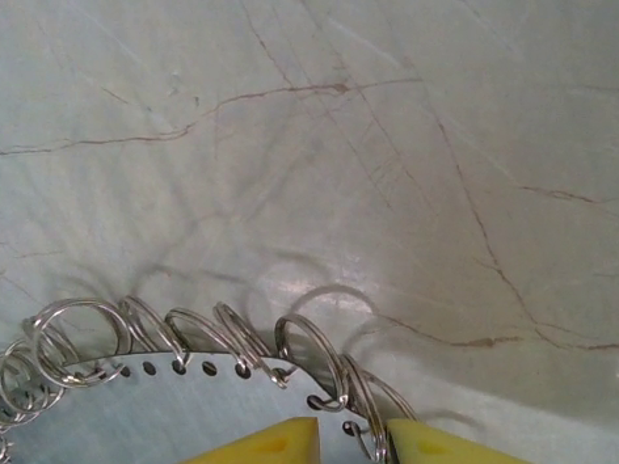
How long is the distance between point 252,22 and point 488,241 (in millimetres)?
57

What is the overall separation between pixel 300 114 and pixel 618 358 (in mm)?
71

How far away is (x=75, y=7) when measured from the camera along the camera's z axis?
0.11 meters

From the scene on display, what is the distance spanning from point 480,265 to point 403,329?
0.02 meters

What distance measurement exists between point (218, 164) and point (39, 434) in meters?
0.13

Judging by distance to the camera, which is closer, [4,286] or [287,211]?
[287,211]

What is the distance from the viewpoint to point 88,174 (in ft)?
0.41

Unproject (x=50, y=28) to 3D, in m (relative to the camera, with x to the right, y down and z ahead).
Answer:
(-0.056, -0.044, 0.116)

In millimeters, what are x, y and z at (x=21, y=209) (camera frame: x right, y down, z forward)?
(-76, -6, 142)

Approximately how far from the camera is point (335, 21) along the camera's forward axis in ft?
0.29

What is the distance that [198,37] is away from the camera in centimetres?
10.0

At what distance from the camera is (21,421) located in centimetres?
17.2

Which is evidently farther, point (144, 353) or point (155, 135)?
point (144, 353)

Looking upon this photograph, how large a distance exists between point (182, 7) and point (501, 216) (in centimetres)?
7.0

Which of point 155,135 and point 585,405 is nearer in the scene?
point 585,405

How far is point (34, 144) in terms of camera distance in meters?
0.13

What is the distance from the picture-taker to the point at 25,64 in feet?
0.40

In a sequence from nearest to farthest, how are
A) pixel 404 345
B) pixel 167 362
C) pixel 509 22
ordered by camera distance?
1. pixel 509 22
2. pixel 404 345
3. pixel 167 362

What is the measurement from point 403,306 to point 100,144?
0.08 meters

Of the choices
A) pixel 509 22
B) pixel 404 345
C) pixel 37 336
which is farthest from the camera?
pixel 37 336

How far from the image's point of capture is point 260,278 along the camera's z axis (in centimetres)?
11.4

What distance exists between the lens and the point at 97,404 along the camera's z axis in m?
0.15

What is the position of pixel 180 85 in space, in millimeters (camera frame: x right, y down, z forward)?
(-26, -29, 106)
